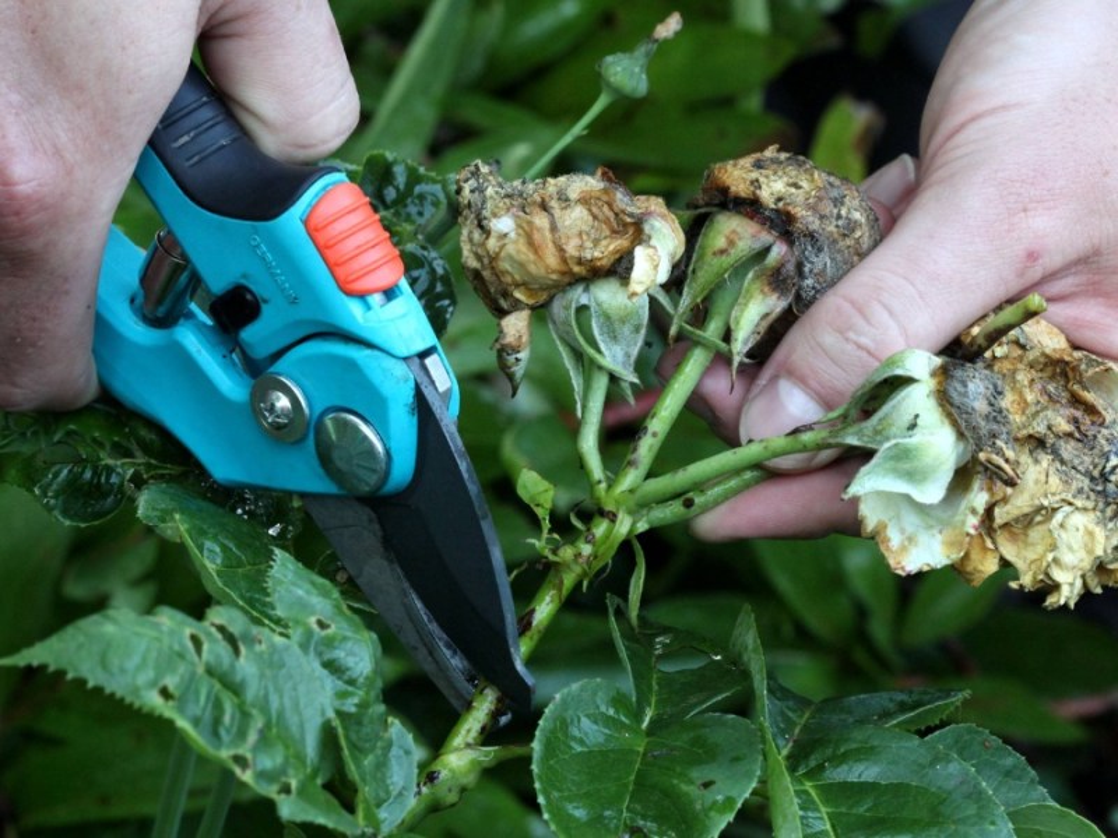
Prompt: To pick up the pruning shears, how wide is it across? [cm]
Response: Something like 5.2 centimetres.

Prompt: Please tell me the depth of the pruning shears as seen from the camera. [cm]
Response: Roughly 41.4 centimetres from the viewpoint.

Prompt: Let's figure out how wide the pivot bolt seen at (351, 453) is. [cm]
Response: It's about 1.8 centimetres across.

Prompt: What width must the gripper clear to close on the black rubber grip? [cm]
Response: My estimate is 1.7 centimetres.

